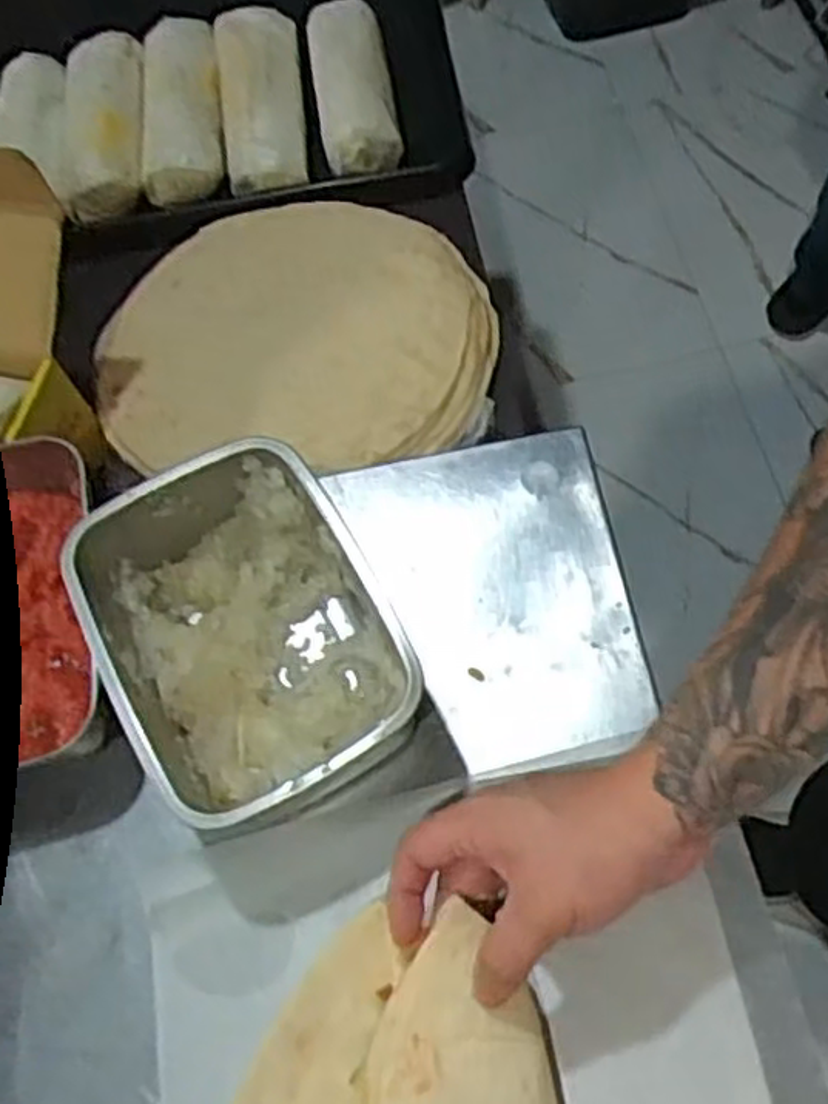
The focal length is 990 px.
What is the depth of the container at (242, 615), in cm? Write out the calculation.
Opposite edges: (161, 475), (323, 802)
True size ~ 18.8 cm
Size in pixels = sqrt((323 - 161)**2 + (802 - 475)**2) = 365 px
Depth = focal length * true size / size in pixels = 990 * 18.8 / 365 = 51.0 cm
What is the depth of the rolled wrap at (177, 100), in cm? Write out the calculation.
Opposite edges: (182, 17), (182, 204)
True size ~ 14.5 cm
Size in pixels = 204 - 17 = 187 px
Depth = focal length * true size / size in pixels = 990 * 14.5 / 187 = 76.8 cm
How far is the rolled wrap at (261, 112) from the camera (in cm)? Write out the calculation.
Opposite edges: (252, 7), (271, 191)
True size ~ 14.5 cm
Size in pixels = sqrt((271 - 252)**2 + (191 - 7)**2) = 185 px
Depth = focal length * true size / size in pixels = 990 * 14.5 / 185 = 77.6 cm
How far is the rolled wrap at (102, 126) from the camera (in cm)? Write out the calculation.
Opposite edges: (102, 32), (102, 221)
True size ~ 14.6 cm
Size in pixels = 221 - 32 = 189 px
Depth = focal length * true size / size in pixels = 990 * 14.6 / 189 = 76.5 cm
